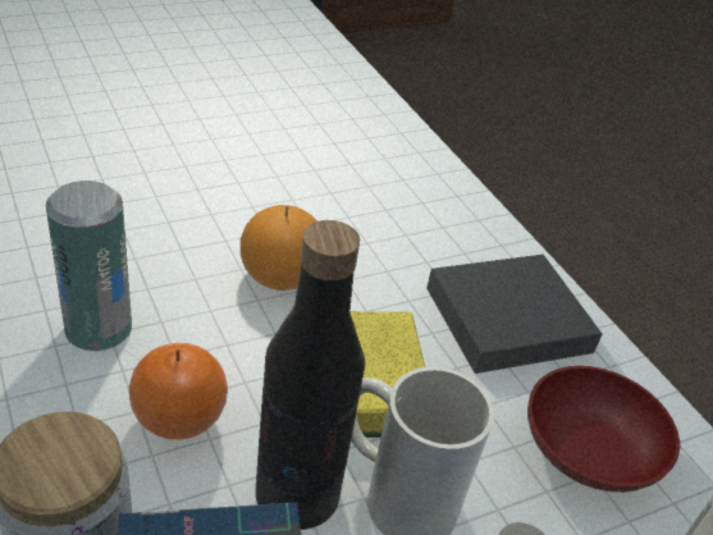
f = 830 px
distance from camera to the surface at x=467, y=232: 0.841 meters.
est. distance the surface at x=261, y=85 to the can seen at x=91, y=264: 0.480 meters.
which farther the bowl seen at x=602, y=429 vs the bottle seen at x=312, y=382: The bowl.
the jar seen at x=60, y=499 ↔ the bowl seen at x=602, y=429 distance: 0.419 meters.
the can seen at x=91, y=264 depth (from camera): 0.597 meters.
